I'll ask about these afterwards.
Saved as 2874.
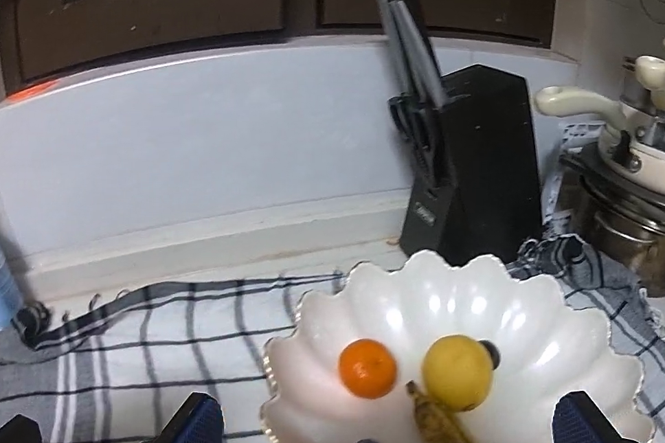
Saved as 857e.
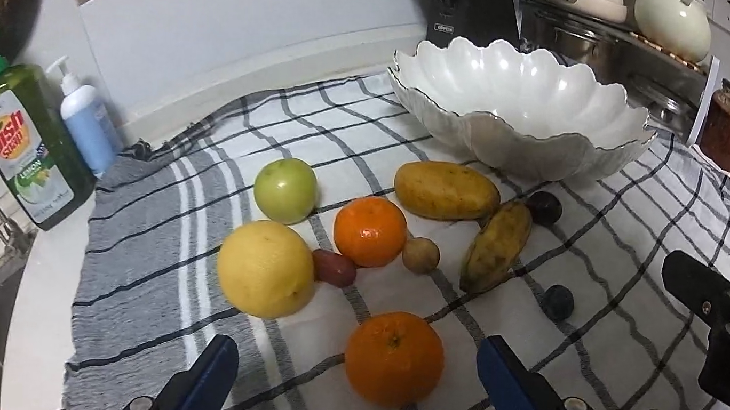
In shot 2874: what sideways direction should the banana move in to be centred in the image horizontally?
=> left
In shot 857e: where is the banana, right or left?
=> right
